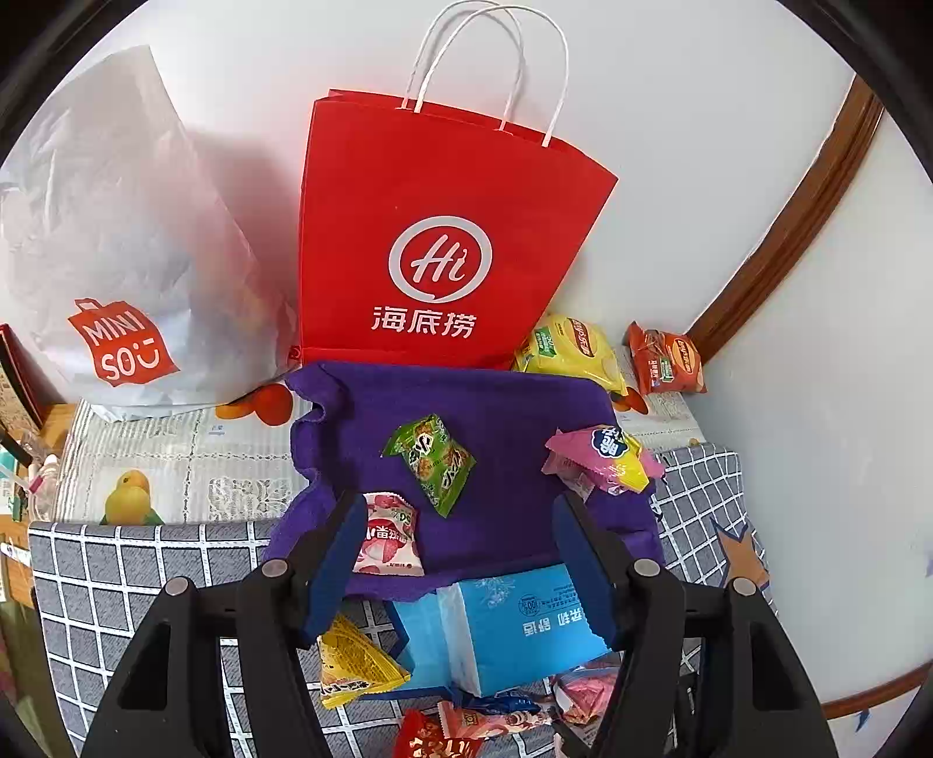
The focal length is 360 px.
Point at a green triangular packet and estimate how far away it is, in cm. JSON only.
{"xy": [432, 458], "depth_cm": 28.9}
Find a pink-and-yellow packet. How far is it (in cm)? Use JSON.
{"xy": [607, 461], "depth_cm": 31.2}
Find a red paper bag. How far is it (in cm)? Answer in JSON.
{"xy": [438, 245], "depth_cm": 25.9}
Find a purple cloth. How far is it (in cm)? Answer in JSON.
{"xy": [514, 409], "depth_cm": 40.1}
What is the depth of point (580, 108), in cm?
24.7
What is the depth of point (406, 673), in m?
0.205
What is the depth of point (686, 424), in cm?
51.8
